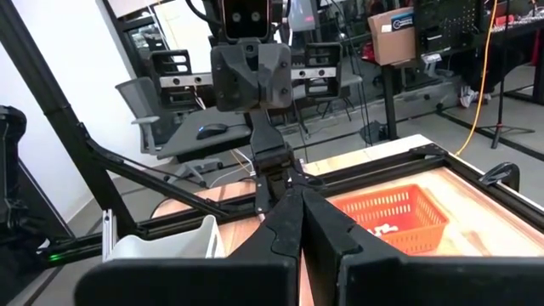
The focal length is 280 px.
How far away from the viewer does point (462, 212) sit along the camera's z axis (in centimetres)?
46.8

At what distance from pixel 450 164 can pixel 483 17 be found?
1.93 metres

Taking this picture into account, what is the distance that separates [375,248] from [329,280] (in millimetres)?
15

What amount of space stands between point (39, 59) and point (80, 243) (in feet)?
1.42

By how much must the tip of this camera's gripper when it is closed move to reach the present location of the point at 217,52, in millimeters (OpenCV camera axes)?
(-62, -105, 128)

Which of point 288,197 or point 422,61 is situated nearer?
point 288,197

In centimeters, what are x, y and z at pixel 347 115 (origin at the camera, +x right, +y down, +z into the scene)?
(88.2, -47.4, 346.6)

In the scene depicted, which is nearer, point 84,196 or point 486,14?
point 486,14

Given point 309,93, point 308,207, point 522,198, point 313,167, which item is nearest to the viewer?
point 308,207

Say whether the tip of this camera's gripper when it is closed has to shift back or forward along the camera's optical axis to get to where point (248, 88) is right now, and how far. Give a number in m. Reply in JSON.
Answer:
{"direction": "forward", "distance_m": 0.105}

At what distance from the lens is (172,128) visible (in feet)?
9.12

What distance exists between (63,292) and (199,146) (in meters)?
1.68

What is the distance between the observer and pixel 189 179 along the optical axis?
2879 millimetres

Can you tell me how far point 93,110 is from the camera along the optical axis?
2.81 meters

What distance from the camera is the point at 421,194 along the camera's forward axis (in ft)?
1.52

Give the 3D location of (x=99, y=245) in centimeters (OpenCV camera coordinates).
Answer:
(-42.2, 21.9, 64.5)

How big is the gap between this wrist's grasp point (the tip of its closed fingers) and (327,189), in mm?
518

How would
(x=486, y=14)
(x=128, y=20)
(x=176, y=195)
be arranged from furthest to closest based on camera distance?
(x=128, y=20), (x=486, y=14), (x=176, y=195)

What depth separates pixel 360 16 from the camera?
3246mm

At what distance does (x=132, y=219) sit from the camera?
611mm

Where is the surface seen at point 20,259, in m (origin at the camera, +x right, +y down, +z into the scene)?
(-0.587, 0.245, 0.625)

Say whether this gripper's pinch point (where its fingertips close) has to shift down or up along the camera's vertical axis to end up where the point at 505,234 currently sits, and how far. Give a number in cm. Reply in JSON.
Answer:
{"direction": "down", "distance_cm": 10.3}

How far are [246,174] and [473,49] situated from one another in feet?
7.12

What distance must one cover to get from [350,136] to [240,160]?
3.910 feet

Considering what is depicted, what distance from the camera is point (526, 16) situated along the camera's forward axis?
2108 mm

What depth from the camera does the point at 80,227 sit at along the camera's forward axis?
102.67 inches

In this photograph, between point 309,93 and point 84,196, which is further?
point 84,196
